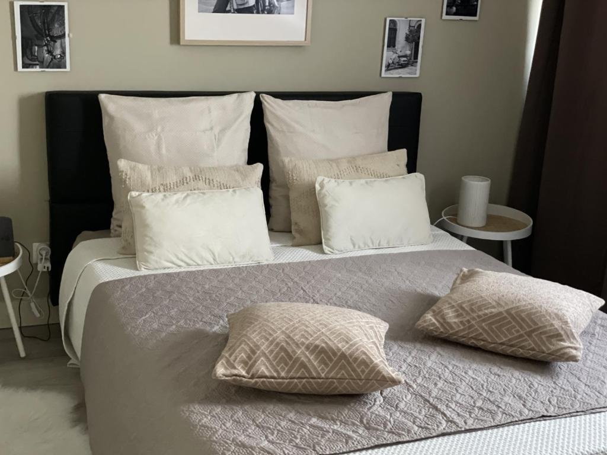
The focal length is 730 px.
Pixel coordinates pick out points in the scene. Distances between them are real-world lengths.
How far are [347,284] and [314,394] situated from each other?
75 cm

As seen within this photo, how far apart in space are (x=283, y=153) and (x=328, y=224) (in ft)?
1.27

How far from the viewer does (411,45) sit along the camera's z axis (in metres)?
3.28

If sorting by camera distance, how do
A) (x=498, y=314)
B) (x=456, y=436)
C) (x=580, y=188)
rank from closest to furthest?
(x=456, y=436) < (x=498, y=314) < (x=580, y=188)

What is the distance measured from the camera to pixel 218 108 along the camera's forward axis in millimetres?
2881

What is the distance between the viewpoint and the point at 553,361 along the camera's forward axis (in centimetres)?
196

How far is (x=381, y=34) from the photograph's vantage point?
323 centimetres

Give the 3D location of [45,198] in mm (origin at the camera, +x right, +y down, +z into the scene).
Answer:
(-1039, -118, 2953)

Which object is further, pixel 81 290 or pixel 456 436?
pixel 81 290

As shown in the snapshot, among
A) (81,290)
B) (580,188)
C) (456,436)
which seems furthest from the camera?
(580,188)

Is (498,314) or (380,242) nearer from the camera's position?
(498,314)

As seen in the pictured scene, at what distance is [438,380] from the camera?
1.87 meters

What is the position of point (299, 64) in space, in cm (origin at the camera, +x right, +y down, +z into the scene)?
(-2, -70, 316)

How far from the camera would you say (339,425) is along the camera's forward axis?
1659 mm

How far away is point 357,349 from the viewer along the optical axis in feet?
5.80

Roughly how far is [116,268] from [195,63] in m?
0.96

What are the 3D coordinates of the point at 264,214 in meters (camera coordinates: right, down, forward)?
(-0.14, -0.05, 2.71)

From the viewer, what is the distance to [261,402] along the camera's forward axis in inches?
68.2

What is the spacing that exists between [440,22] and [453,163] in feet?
2.19

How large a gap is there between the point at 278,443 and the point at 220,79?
6.07ft

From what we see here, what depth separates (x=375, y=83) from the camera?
10.9 ft

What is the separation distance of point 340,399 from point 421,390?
210 millimetres

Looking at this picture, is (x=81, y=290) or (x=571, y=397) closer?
(x=571, y=397)
